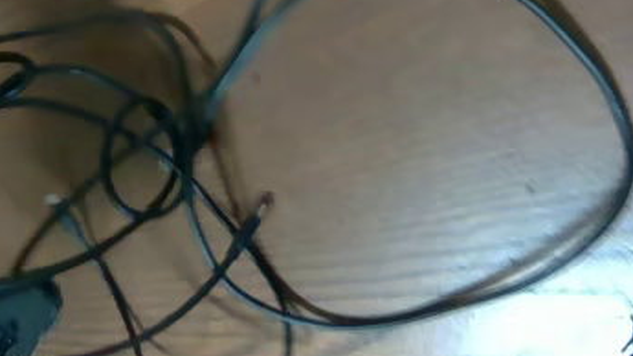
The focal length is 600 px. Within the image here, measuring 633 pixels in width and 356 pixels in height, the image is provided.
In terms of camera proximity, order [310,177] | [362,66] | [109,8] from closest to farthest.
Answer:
[362,66]
[310,177]
[109,8]

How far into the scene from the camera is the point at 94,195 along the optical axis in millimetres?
369

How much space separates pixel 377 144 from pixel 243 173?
7.8cm

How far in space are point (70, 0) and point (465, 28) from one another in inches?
9.02

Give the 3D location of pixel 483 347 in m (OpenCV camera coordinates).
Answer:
(0.075, 0.077, 0.268)

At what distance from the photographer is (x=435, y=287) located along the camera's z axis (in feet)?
0.893

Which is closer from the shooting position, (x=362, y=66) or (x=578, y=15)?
(x=578, y=15)

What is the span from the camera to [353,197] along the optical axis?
282 millimetres

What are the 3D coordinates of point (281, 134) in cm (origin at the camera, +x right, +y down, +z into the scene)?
(-1.7, -2.1, 29.4)

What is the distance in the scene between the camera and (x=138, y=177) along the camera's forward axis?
1.138ft

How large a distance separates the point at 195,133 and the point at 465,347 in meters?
0.174

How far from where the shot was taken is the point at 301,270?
30.6 cm

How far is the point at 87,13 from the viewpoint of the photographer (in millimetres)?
338

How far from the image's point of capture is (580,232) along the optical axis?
237 millimetres

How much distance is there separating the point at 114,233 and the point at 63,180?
0.167 feet

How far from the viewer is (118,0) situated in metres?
0.325

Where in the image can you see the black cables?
[191,131]

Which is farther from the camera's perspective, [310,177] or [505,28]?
[310,177]
